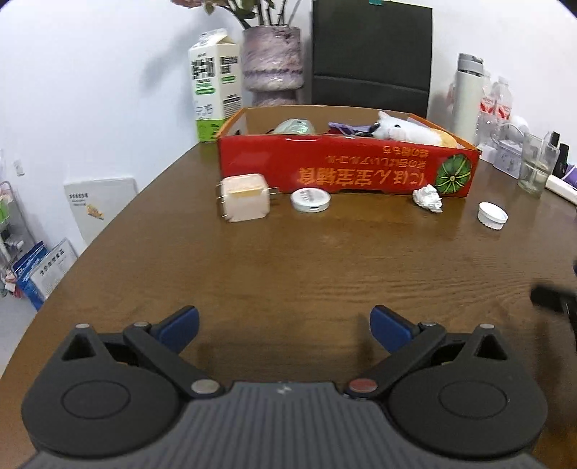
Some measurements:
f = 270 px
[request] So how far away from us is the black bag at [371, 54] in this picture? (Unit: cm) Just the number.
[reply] 42.4
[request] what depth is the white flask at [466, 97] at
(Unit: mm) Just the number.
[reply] 408
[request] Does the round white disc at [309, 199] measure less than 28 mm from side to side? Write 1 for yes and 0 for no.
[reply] 0
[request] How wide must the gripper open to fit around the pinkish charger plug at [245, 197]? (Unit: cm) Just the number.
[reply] 4.5
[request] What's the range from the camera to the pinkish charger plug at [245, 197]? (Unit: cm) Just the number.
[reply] 24.4
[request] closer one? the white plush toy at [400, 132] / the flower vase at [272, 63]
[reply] white plush toy
